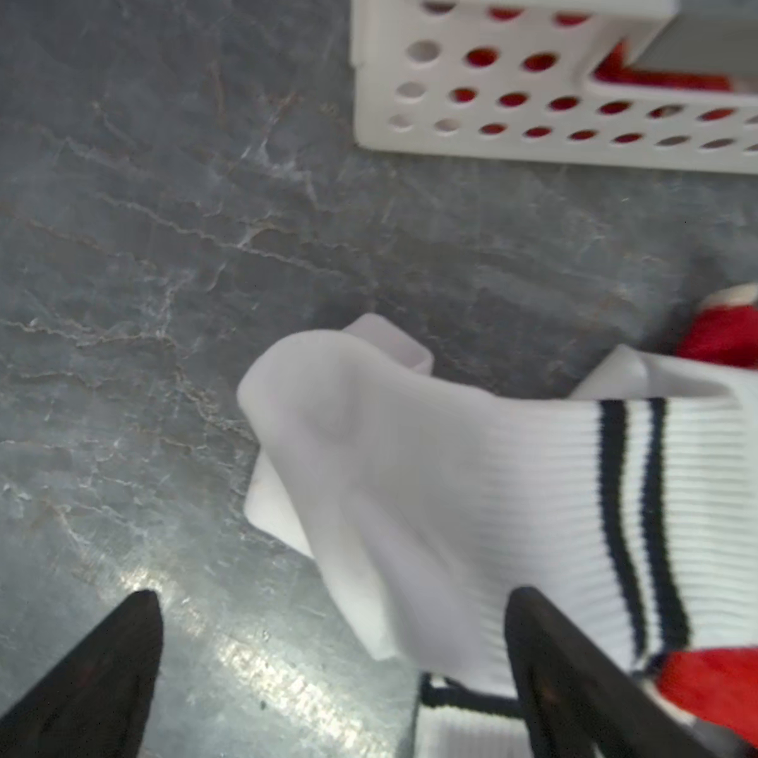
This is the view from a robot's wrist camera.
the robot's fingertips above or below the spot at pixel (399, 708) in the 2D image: Above
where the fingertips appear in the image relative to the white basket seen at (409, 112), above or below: Below
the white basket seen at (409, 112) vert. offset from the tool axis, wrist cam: 9.6 cm up
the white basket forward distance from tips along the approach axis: 9.1 cm
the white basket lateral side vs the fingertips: Right
